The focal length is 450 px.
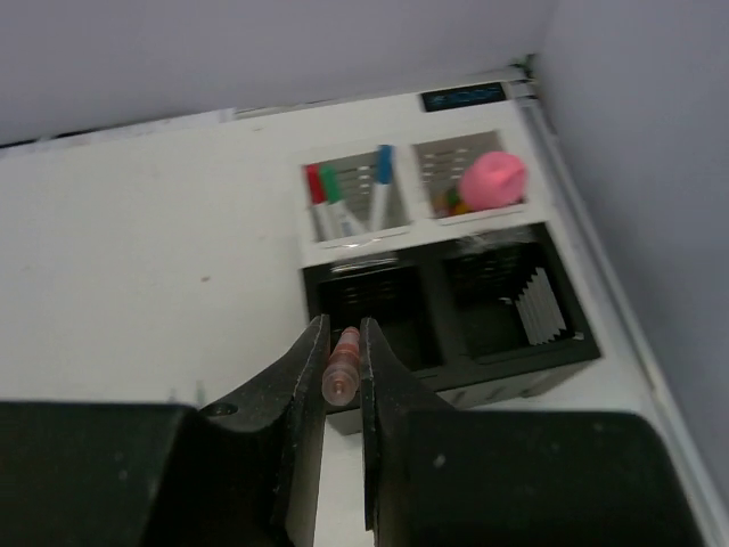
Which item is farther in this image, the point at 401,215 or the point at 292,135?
the point at 292,135

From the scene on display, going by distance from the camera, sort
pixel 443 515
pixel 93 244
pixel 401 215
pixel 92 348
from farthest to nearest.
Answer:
1. pixel 93 244
2. pixel 92 348
3. pixel 401 215
4. pixel 443 515

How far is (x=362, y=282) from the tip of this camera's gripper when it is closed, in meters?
0.186

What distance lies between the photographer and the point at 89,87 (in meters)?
0.534

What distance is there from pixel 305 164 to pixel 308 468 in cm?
30.5

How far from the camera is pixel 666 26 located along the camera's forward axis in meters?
0.374

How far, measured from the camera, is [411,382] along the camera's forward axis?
0.092 metres

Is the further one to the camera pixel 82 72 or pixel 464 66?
pixel 464 66

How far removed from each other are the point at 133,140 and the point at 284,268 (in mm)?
279

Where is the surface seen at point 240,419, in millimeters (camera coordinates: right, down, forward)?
(-19, 21, 68)

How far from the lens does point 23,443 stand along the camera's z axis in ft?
0.104

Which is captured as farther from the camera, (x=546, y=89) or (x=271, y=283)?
(x=546, y=89)

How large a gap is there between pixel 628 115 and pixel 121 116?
1.967ft

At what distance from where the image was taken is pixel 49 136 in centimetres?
58.8

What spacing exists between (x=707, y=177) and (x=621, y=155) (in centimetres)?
10.9

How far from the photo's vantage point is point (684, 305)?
0.402m

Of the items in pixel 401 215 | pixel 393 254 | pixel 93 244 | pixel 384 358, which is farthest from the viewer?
pixel 93 244

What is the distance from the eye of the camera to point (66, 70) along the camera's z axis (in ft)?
1.674

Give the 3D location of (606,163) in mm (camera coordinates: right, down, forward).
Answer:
(262, -126, 480)

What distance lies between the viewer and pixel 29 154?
0.561 m

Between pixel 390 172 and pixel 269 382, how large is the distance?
30.0 cm

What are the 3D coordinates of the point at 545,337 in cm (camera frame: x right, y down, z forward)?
(14.2, 4.5, 35.0)

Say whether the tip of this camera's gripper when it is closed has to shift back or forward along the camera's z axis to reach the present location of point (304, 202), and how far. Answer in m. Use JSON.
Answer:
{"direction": "forward", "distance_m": 0.201}

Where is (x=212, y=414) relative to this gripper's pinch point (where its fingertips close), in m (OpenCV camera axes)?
(-0.018, 0.005, -0.078)

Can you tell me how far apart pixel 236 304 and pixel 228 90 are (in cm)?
29.5

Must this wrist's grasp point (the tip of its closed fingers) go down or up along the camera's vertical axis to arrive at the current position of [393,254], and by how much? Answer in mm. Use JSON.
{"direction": "up", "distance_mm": 35}

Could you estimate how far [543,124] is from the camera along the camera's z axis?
568mm
